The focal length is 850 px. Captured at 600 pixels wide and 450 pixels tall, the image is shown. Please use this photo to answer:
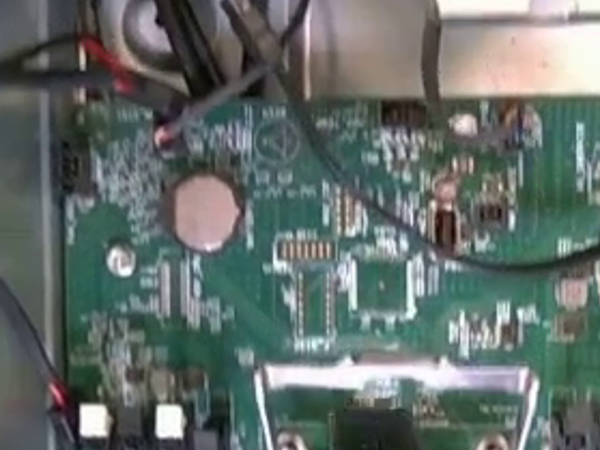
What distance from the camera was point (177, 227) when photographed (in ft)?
0.756

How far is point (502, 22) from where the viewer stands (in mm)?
150

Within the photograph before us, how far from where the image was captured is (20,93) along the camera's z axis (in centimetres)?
21.5

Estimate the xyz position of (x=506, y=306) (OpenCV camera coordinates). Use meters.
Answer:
(0.056, 0.022, 0.229)

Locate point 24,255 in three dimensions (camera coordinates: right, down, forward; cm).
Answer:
(-7.1, 0.8, 21.9)

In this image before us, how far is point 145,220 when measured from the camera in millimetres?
236

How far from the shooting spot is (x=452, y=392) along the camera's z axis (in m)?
0.232

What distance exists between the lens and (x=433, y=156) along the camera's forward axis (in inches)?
8.96

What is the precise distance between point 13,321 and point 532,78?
0.153 meters

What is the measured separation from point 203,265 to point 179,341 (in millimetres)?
22

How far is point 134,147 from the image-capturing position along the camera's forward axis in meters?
0.235

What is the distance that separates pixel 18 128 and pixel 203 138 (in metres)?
0.049

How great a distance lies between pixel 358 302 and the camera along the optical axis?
0.763ft

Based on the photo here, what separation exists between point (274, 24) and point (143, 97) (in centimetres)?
6.1

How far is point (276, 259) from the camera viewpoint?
9.20 inches

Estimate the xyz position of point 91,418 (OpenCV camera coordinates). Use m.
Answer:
(-0.054, 0.051, 0.223)

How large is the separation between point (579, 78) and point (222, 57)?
0.335 feet

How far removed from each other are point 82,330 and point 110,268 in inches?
0.79
